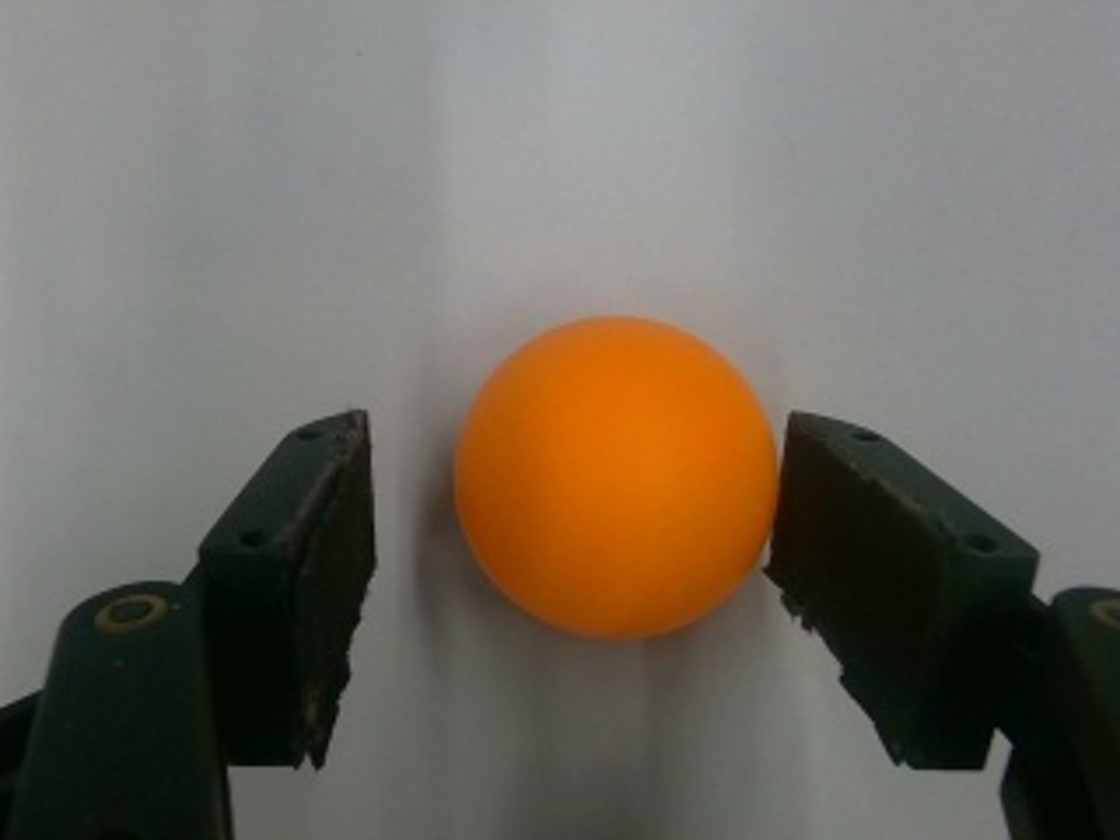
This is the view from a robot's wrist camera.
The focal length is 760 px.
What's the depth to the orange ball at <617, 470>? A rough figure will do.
Depth: 9 centimeters.
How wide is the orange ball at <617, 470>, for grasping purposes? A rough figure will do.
Close to 4 centimeters.
